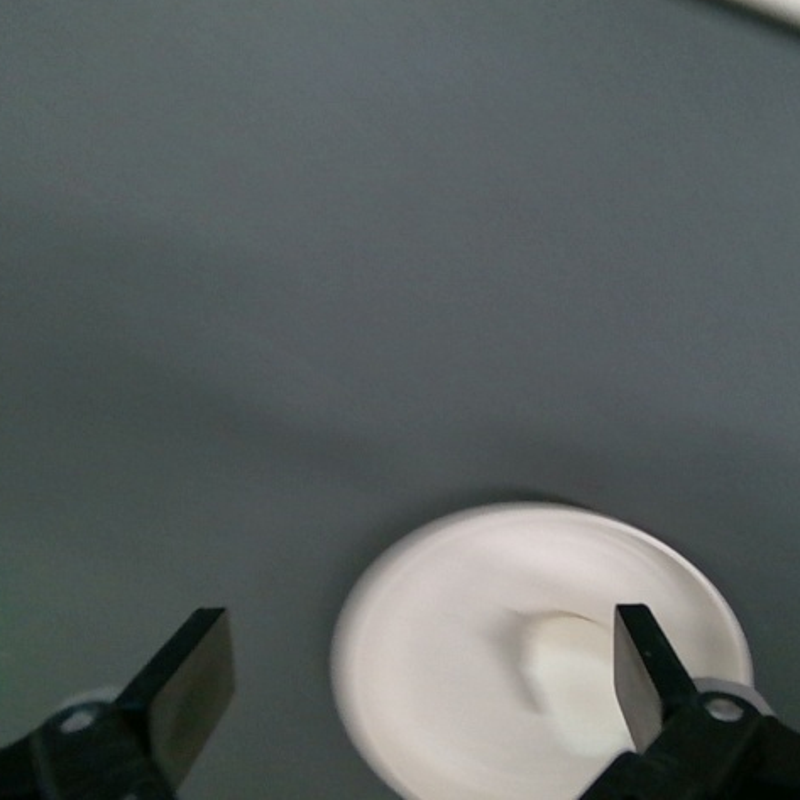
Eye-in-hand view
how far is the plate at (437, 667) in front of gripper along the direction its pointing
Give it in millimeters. Around 172 mm
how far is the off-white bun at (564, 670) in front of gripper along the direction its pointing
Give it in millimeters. Around 170 mm
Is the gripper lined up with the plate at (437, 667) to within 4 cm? No
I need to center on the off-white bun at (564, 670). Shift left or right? Right
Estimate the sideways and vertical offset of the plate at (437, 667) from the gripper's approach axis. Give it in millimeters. 6 mm to the left, then 93 mm down
